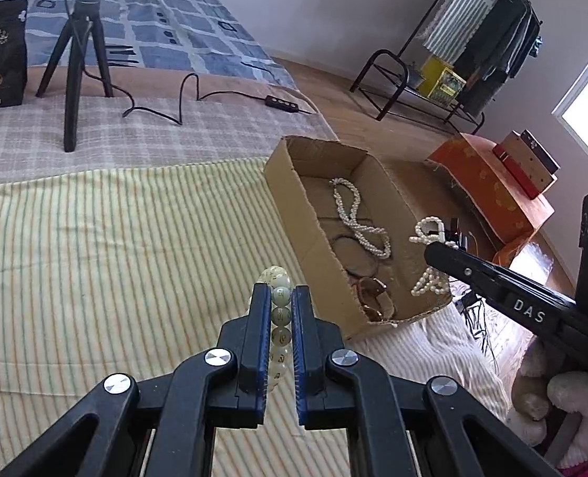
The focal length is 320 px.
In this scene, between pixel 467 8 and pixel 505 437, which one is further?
pixel 467 8

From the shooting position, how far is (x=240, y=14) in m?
1.398

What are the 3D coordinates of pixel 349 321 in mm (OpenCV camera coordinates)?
(52, 78, 293)

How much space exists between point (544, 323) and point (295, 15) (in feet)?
6.299

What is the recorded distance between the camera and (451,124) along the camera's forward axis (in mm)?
2874

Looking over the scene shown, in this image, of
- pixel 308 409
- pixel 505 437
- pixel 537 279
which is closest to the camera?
pixel 505 437

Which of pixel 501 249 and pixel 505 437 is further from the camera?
pixel 501 249

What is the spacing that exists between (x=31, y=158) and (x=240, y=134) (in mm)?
304

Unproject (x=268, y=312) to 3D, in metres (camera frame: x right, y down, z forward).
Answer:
(-0.008, 0.023, 0.100)

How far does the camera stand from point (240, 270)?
0.321 m

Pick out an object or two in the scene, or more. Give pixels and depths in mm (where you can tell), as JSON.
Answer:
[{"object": "box", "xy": [283, 180], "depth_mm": 377}, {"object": "pearls", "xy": [427, 230], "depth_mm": 244}, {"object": "pale green bead bracelet", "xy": [278, 290]}]

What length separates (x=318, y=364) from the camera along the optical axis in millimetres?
80

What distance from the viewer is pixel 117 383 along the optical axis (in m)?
0.065

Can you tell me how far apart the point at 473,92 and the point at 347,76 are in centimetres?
102.6

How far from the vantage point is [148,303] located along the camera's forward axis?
10.02 inches

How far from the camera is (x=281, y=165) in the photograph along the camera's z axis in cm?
38.0

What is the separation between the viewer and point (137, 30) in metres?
0.588

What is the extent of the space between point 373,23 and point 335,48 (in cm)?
33.0
